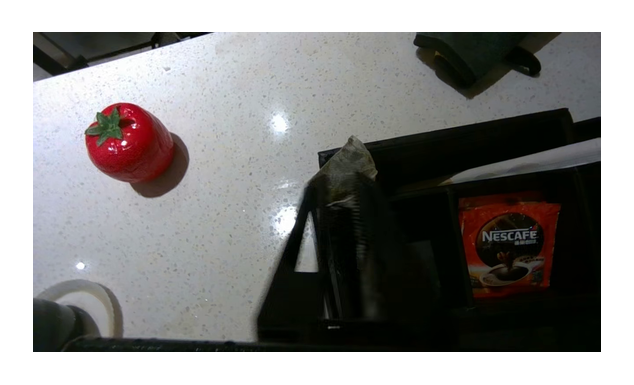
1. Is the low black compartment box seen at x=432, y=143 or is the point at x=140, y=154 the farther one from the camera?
the point at x=140, y=154
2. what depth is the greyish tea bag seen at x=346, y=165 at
about 17.0 cm
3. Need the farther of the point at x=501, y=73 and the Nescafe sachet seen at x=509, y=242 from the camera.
the point at x=501, y=73
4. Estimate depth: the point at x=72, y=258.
about 31.1 cm
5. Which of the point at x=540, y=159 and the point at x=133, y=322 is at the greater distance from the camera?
the point at x=133, y=322
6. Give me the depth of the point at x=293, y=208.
about 28.7 cm
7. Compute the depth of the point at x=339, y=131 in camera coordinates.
about 30.5 cm
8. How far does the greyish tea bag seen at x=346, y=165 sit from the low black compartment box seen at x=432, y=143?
about 6.8 cm
